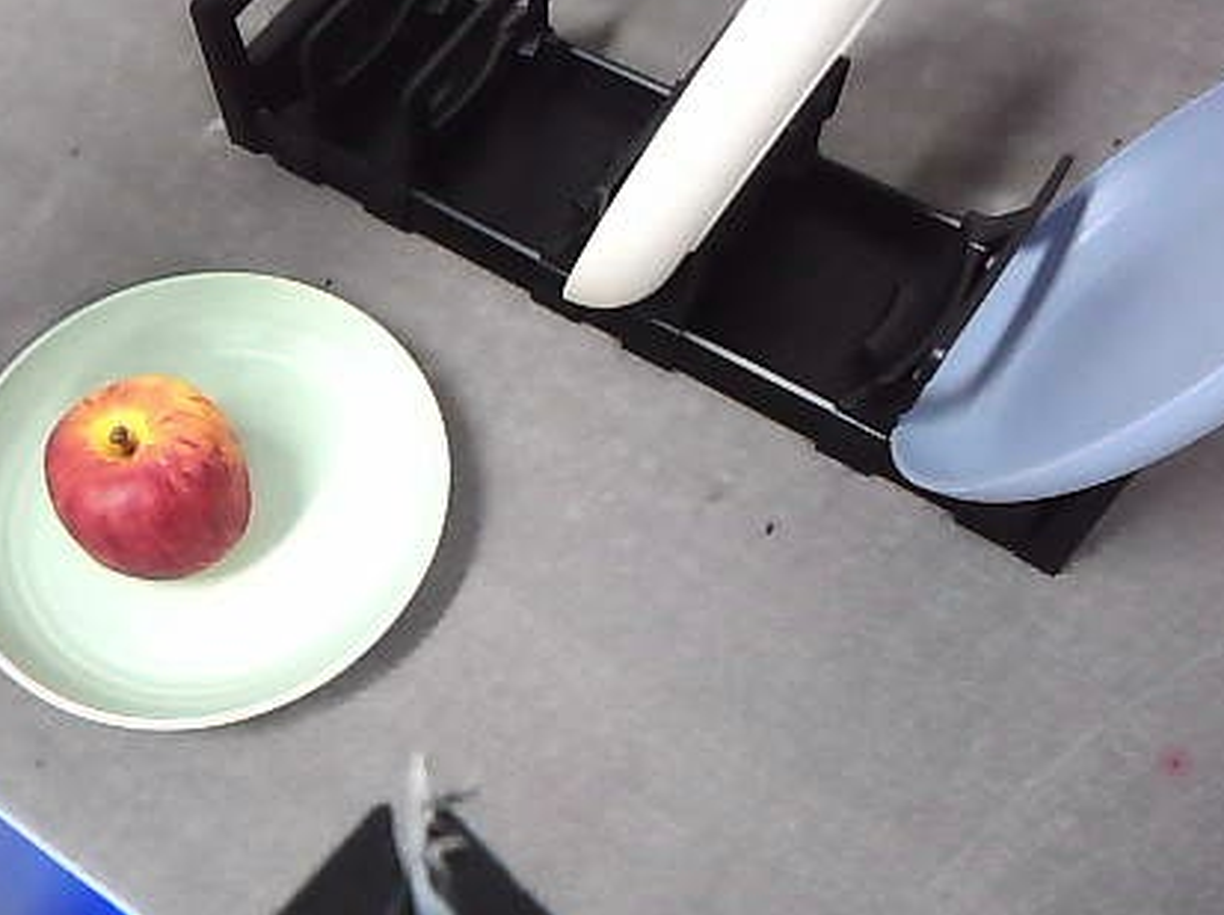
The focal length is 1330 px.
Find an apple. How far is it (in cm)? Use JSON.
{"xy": [146, 472], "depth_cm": 47.0}
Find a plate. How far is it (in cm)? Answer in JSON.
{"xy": [306, 516], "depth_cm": 53.0}
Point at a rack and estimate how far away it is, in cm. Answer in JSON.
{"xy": [419, 87], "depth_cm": 52.5}
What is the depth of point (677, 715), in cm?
48.7
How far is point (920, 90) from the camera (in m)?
0.59
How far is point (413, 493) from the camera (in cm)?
51.8
